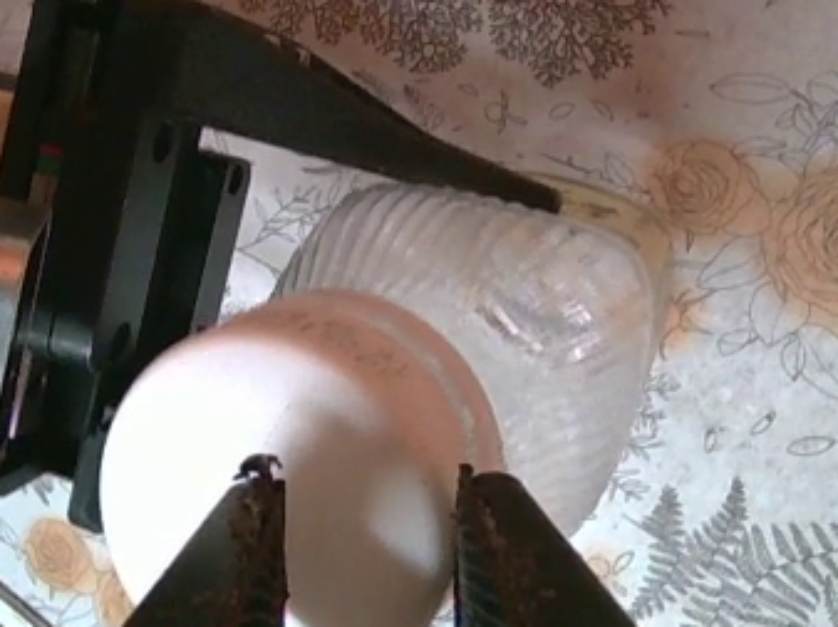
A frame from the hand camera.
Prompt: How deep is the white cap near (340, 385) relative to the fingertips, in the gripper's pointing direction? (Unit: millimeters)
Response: 7 mm

